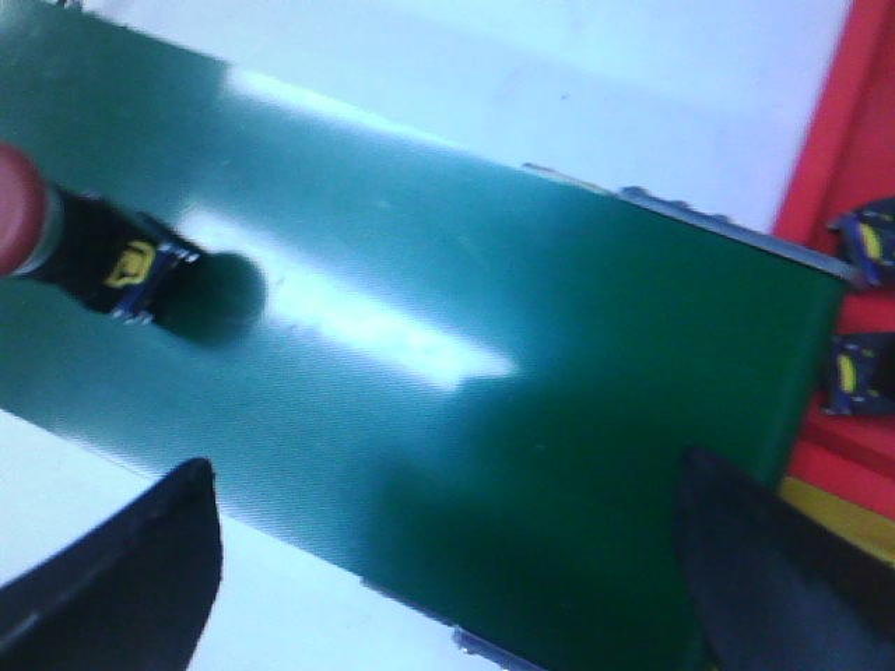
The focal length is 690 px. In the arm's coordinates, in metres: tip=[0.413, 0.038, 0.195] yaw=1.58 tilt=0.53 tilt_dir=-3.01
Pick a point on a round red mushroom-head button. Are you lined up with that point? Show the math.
Round red mushroom-head button: pixel (23, 192)
Going straight down, the gripper lands at: (484, 473)
Offset right in the image ≈ -0.110 m
Offset up in the image ≈ 0.074 m
Image right, in the arm's axes = (cos(yaw), sin(yaw)) = (cos(1.58), sin(1.58)) = (-0.009, 1.000)
Image up, in the arm's axes = (-sin(yaw), cos(yaw)) = (-1.000, -0.009)
Move = offset right × image right + offset up × image up = -0.110 × (-0.009, 1.000) + 0.074 × (-1.000, -0.009) = (-0.073, -0.111) m
Goal = tip + move = (0.413, 0.038) + (-0.073, -0.111) = (0.340, -0.073) m
Length of the move = √((-0.073)² + (-0.111)²) = 0.133 m
Lined up (within 0.02 m)? 0.133 ≥ 0.02, so no
